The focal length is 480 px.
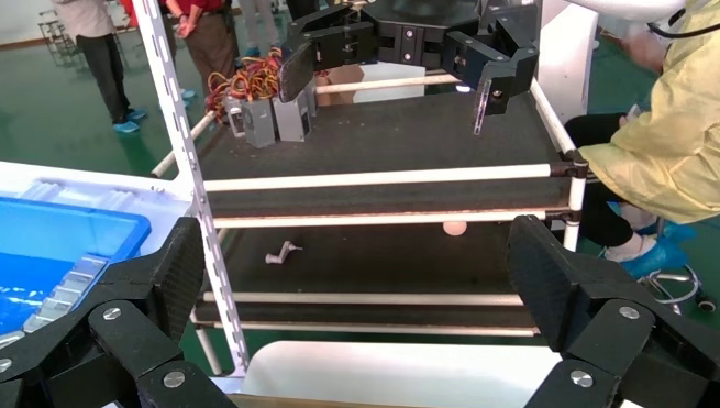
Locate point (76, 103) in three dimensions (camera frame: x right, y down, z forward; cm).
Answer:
(-266.0, -93.9, 428.6)

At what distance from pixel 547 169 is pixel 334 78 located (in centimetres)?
95.9

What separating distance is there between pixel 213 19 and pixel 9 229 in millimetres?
3104

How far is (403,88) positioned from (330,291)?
85.9 centimetres

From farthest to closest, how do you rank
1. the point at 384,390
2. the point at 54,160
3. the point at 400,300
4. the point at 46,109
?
the point at 46,109 > the point at 54,160 > the point at 400,300 > the point at 384,390

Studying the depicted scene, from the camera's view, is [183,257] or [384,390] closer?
[183,257]

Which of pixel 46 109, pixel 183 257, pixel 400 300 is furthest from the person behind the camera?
pixel 46 109

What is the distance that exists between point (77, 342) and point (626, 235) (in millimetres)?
1930

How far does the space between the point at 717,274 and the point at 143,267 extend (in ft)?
9.35

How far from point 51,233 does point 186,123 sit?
20.7 centimetres

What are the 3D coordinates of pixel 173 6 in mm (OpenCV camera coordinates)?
(-1295, -1369, 3215)

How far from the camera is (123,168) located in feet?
11.07

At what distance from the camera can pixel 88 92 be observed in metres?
4.52

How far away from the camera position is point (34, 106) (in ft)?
13.84

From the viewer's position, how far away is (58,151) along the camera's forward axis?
355.4 cm

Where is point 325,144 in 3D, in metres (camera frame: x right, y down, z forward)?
(-0.107, -0.181, 1.458)

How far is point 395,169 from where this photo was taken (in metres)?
1.24

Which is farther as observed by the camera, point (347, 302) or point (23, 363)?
point (347, 302)

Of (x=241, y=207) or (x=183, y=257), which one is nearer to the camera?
(x=183, y=257)

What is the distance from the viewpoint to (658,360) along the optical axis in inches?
3.98

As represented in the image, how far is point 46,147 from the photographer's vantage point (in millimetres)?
3590

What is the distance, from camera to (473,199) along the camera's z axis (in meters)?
1.15

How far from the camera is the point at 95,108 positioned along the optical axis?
4209 millimetres
